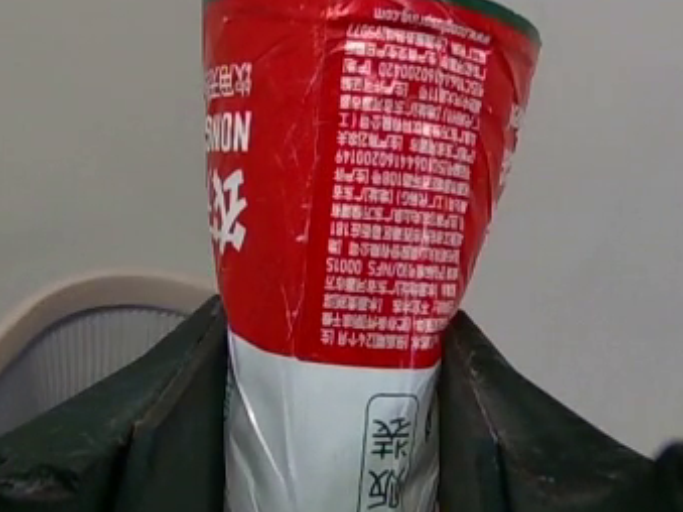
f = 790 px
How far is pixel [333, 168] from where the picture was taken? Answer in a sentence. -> I'd estimate 11 centimetres.
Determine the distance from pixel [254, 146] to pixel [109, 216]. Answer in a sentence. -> I get 55 centimetres.
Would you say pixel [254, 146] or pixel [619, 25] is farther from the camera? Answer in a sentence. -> My answer is pixel [619, 25].
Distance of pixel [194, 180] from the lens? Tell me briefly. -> Maybe 70 centimetres.
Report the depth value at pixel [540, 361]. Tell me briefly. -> Somewhere near 80 centimetres.
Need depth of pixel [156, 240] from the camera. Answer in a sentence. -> I'd estimate 70 centimetres.
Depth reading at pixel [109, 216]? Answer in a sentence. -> I'd estimate 64 centimetres.
